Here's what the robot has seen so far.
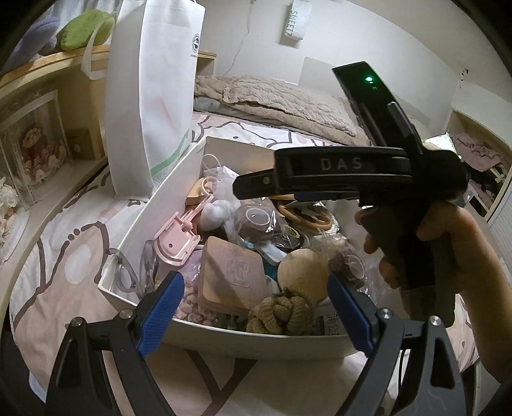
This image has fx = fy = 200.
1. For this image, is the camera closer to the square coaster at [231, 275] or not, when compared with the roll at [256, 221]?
yep
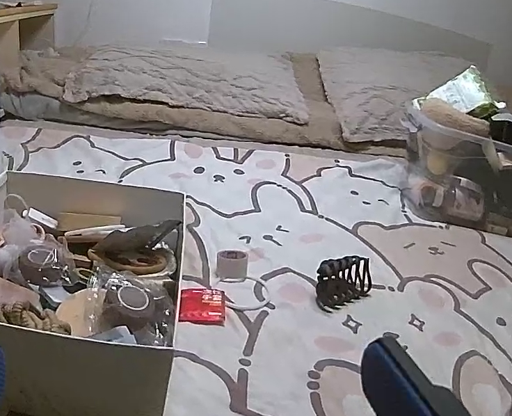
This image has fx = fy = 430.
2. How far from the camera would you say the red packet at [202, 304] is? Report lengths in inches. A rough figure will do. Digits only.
21
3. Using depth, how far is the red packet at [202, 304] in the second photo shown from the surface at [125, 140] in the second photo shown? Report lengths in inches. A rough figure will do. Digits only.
23
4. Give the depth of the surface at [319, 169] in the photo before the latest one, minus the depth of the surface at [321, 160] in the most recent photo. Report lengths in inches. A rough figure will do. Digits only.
-38
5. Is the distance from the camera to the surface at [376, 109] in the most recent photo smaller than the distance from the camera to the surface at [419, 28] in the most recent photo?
yep
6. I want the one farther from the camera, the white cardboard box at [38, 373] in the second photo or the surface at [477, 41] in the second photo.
surface at [477, 41] in the second photo
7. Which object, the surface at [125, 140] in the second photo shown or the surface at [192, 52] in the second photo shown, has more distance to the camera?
surface at [192, 52] in the second photo shown
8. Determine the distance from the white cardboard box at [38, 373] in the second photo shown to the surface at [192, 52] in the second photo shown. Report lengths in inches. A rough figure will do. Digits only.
45
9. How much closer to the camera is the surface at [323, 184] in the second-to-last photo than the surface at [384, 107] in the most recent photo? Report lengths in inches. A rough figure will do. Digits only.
44
